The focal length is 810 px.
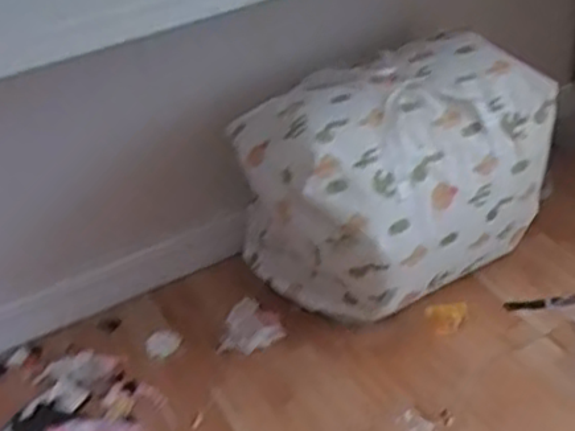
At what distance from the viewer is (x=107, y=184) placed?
1.580 meters

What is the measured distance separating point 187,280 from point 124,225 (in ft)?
0.604

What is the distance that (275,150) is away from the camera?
4.767 ft

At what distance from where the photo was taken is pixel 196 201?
70.25 inches

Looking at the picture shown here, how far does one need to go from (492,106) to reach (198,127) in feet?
1.940

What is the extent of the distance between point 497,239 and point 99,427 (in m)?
0.830

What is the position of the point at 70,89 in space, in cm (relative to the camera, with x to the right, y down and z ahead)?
(-35.9, -20.9, 136.4)

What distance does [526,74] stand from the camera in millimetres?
1540

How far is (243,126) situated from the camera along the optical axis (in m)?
1.504

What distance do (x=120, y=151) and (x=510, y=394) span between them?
84.5 cm

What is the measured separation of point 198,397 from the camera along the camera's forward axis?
59.18 inches

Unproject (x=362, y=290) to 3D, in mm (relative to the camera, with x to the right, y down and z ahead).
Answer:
(141, 139, 1516)

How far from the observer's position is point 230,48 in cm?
157.1

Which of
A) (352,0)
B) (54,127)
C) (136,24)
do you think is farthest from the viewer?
(352,0)

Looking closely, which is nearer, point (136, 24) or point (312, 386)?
point (136, 24)

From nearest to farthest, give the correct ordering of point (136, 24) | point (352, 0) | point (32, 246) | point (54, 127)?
point (136, 24)
point (54, 127)
point (32, 246)
point (352, 0)

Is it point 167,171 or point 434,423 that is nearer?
point 434,423

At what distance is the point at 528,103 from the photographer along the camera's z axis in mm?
1525

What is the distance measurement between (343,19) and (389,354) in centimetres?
72.5

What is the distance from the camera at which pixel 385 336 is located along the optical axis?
1578 mm

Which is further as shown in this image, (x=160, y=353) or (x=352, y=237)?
(x=160, y=353)

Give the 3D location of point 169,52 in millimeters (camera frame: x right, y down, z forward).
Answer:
(-212, -295, 1482)

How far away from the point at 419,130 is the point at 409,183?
9.9 centimetres
